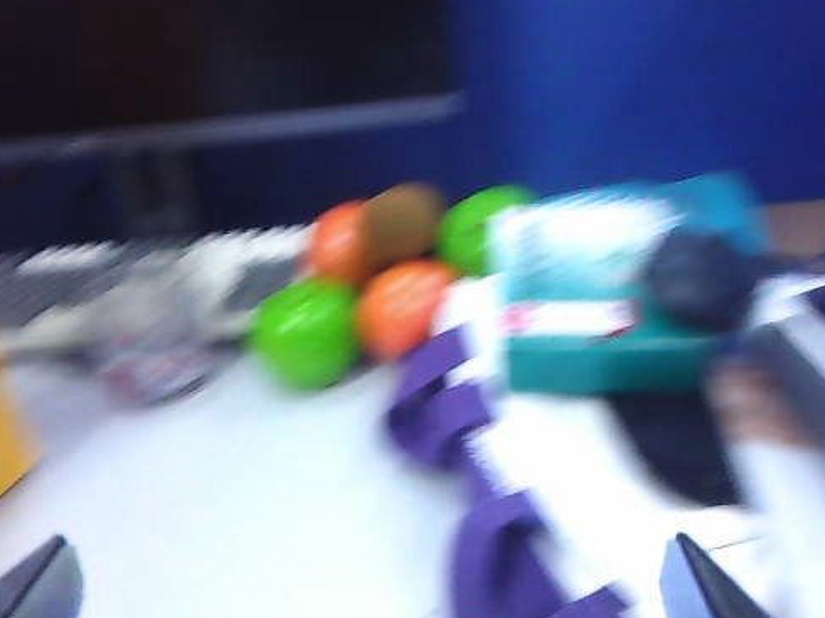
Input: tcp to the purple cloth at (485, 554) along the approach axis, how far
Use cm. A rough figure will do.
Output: 15 centimeters
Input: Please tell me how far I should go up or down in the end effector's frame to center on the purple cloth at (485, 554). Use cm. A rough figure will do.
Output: down 20 centimeters
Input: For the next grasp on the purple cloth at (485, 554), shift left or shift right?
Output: right
